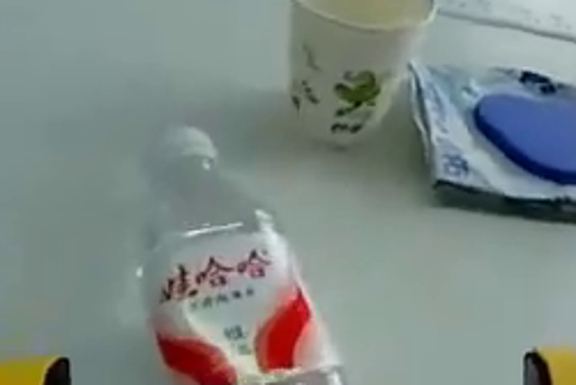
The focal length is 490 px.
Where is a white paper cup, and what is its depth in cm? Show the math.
Pixel: (337, 95)
Edges: (291, 26), (402, 77)
Apparent span = sqrt((402 - 291)**2 + (77 - 26)**2) = 122 px
Actual span ~ 5.8 cm
Depth = focal length * actual span / apparent span = 490 * 5.8 / 122 = 23.3 cm
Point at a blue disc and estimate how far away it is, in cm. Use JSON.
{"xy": [551, 139], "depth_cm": 27.5}
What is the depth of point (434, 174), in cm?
23.4
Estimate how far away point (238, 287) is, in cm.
13.4
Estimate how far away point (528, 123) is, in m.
0.282
